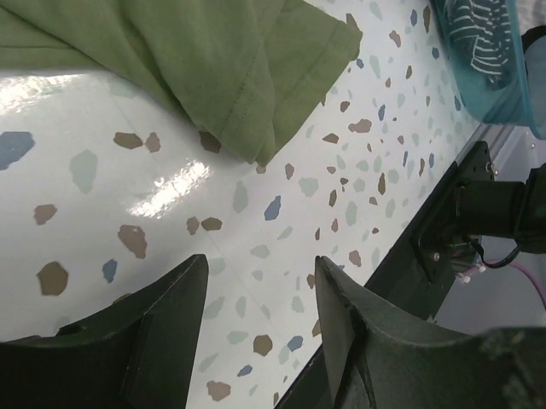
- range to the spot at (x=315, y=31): 22.2 centimeters
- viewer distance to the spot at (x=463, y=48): 34.0 centimeters
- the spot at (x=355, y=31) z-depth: 23.7 centimeters
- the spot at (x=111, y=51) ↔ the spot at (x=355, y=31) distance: 16.8 centimeters
